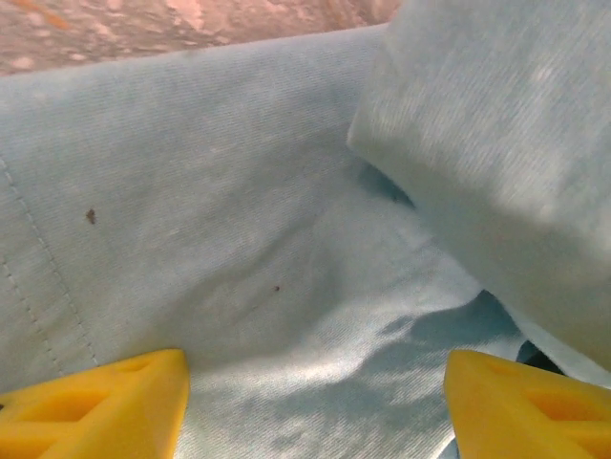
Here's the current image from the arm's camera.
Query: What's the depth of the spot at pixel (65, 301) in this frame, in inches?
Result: The camera sees the spot at pixel (65, 301) at a depth of 3.2 in.
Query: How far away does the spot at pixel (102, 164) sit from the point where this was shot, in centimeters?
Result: The estimated depth of the spot at pixel (102, 164) from the camera is 8.1 cm.
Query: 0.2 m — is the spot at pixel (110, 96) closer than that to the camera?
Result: yes
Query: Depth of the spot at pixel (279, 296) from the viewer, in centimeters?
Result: From the lens, the spot at pixel (279, 296) is about 10.4 cm away.
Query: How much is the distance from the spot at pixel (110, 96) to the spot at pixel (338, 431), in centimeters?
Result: The distance from the spot at pixel (110, 96) to the spot at pixel (338, 431) is 11.1 cm.
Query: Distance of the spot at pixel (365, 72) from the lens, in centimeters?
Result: Looking through the camera, the spot at pixel (365, 72) is about 11.0 cm away.
